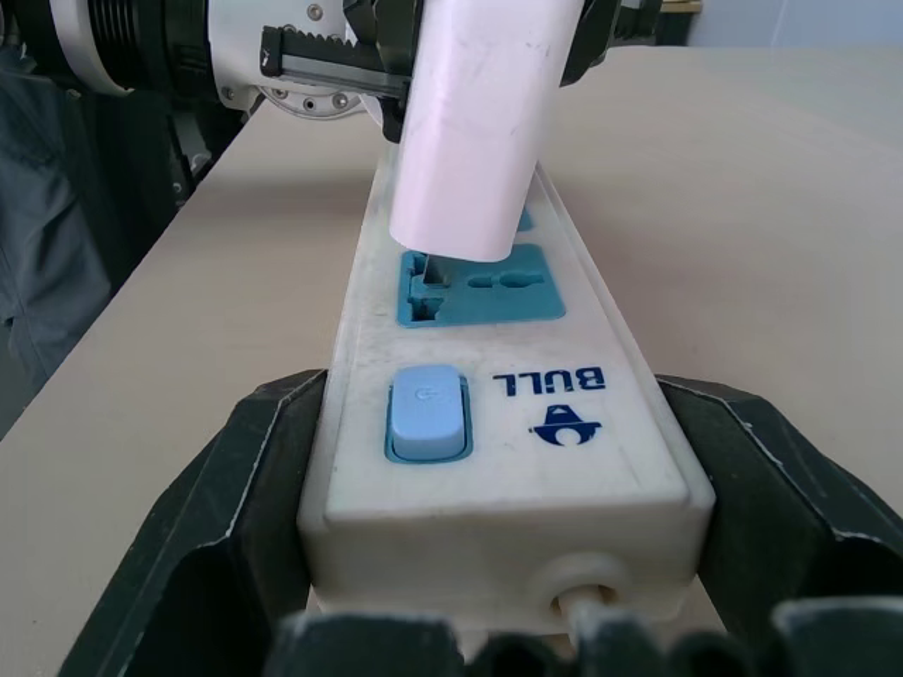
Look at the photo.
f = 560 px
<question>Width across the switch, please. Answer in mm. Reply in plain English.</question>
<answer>I'd put it at 11 mm.</answer>
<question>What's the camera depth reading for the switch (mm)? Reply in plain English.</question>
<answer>Close to 78 mm.</answer>
